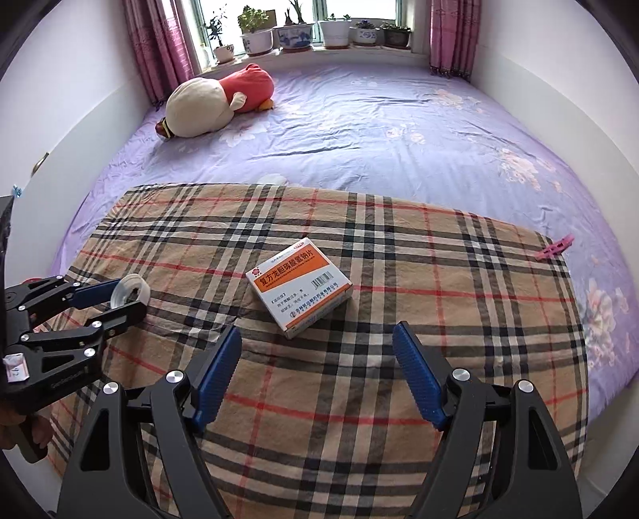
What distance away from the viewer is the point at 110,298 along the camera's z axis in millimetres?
153

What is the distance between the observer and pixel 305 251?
0.162 metres

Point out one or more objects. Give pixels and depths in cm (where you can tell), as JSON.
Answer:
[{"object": "pink clothes peg", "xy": [555, 249]}, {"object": "purple bedsheet", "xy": [380, 139], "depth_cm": 70.3}]

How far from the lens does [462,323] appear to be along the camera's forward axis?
138 mm

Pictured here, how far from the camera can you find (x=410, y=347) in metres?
0.093

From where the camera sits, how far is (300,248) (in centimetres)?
16.4

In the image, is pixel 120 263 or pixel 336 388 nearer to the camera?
pixel 336 388

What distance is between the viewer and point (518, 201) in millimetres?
529

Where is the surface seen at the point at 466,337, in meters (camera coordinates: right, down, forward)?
(0.095, 0.048, 0.132)

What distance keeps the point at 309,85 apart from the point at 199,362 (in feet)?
4.379

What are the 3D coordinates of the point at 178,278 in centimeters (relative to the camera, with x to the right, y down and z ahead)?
(-11.4, 1.3, 17.7)

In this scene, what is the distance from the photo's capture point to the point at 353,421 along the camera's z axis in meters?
0.112

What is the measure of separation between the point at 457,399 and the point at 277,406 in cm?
9.6

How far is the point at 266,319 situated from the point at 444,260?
5.34 inches

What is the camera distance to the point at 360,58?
44.57 inches

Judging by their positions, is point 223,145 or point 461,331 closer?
point 461,331

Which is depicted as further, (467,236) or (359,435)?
(467,236)

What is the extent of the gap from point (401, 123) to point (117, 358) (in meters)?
0.982
